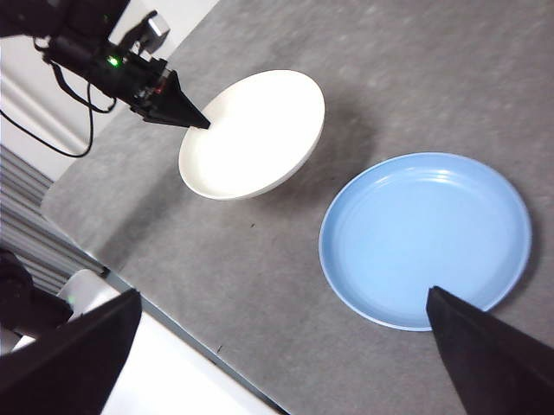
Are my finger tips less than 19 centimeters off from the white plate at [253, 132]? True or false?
false
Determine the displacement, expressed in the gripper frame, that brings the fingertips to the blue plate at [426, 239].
right by 14.6 centimeters; down by 10.5 centimeters; forward by 25.9 centimeters
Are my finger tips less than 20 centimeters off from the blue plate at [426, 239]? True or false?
false
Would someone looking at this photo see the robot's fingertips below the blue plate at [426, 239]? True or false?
true
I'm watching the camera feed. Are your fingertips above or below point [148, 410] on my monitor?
above
